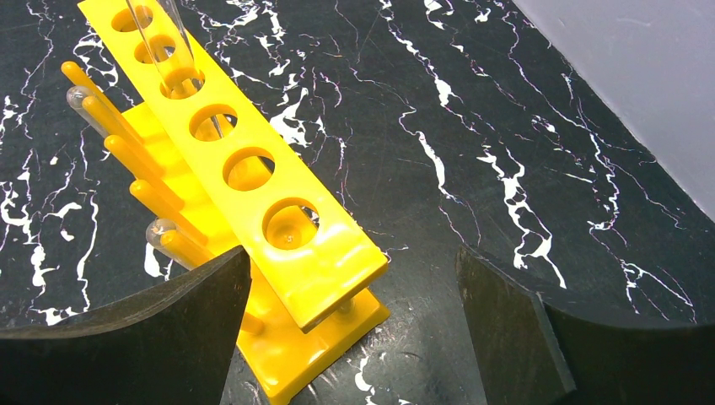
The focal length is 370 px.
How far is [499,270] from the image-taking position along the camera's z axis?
0.110 meters

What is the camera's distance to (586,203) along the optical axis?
0.241m

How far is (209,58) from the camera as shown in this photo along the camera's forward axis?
0.592 feet

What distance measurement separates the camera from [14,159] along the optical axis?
269mm

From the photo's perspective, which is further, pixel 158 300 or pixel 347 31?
pixel 347 31

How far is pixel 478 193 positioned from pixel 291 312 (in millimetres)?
166

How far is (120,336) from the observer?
68mm

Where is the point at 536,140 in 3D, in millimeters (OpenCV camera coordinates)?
(130, -48, 266)

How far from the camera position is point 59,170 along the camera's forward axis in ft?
0.863

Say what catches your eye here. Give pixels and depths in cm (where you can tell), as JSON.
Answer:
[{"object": "thin tube", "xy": [168, 42], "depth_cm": 16.5}, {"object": "yellow holed rack", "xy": [253, 168]}]

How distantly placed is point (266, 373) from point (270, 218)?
3.58 inches

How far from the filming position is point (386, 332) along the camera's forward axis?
207 mm

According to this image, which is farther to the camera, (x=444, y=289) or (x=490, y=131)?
(x=490, y=131)

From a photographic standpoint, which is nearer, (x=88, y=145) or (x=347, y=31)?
(x=88, y=145)

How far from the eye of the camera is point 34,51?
0.324 metres

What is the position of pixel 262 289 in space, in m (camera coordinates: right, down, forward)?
(-0.054, 0.047, 0.205)

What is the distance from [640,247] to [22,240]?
1.304 ft

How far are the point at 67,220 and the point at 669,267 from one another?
387 mm
